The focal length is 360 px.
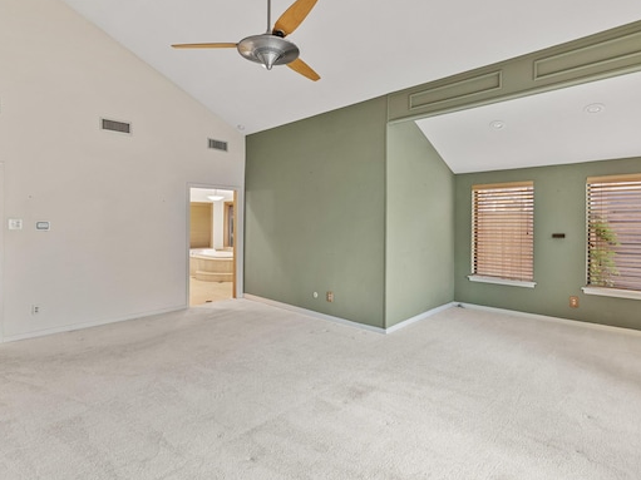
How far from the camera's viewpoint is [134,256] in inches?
203

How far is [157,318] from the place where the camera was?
5176mm

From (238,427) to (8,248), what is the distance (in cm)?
366

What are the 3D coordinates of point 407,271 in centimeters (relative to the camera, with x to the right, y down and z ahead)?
(117, 42, 484)

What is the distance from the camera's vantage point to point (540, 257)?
16.9ft

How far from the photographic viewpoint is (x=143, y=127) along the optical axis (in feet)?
16.8

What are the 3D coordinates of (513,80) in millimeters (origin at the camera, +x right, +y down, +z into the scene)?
(1866, -1540, 3389)

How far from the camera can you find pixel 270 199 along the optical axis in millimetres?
6019

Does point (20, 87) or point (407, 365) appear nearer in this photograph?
point (407, 365)

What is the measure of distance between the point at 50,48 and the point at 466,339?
20.0 ft

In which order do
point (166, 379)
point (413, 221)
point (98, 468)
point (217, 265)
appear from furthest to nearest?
point (217, 265), point (413, 221), point (166, 379), point (98, 468)

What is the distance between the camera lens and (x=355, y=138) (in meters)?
4.76

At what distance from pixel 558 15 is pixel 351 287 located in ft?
11.5

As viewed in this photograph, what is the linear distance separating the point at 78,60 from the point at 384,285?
4.78 m

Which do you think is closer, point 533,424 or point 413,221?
point 533,424

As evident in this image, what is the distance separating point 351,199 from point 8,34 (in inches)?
173

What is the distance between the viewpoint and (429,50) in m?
3.50

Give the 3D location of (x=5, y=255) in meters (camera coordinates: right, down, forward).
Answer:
(-3.58, 0.16, 4.16)

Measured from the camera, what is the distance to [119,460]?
6.95 feet

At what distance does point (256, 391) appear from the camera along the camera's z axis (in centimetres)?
296

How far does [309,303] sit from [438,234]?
88.7 inches

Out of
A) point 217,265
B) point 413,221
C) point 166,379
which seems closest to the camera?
point 166,379

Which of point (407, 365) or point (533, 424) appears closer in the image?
point (533, 424)
